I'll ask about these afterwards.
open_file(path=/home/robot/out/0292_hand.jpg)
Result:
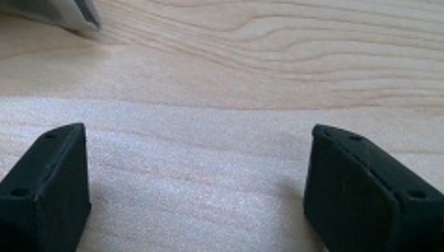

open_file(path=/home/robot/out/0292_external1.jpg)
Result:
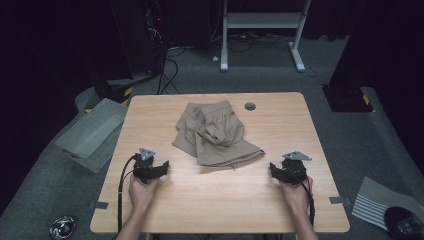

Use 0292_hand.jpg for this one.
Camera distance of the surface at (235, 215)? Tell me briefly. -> Depth: 4.2 in.
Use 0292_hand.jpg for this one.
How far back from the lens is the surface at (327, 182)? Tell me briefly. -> I'd say 3.4 in.
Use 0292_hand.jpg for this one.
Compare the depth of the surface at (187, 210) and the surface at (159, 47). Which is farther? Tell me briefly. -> The surface at (159, 47) is the farther one.
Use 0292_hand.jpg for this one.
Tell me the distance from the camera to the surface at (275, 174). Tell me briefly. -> It's about 4.5 in away.
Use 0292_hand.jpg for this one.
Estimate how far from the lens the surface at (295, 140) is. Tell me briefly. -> That's 4.8 in.
